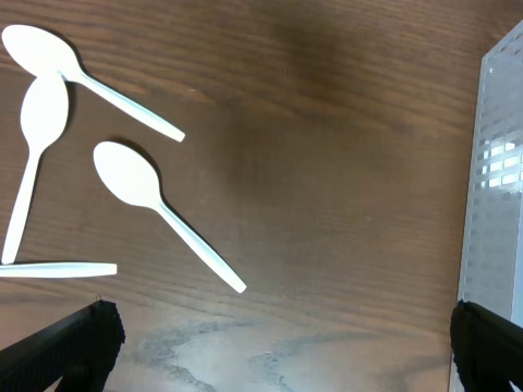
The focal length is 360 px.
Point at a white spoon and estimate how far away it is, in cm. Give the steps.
Pixel: (37, 49)
Opposite edges: (3, 30), (182, 138)
Apparent span = sqrt((182 - 3)**2 + (138 - 30)**2) = 209 px
Physical span ~ 17.6 cm
Distance from the camera = focal length * physical span / apparent span = 360 * 17.6 / 209 = 30.3 cm
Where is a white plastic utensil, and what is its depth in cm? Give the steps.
Pixel: (45, 103)
Opposite edges: (15, 256), (52, 74)
Apparent span = sqrt((52 - 15)**2 + (256 - 74)**2) = 186 px
Physical span ~ 15.5 cm
Distance from the camera = focal length * physical span / apparent span = 360 * 15.5 / 186 = 30.0 cm
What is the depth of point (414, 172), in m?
0.32
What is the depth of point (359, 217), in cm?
31.4
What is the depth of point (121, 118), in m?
0.31
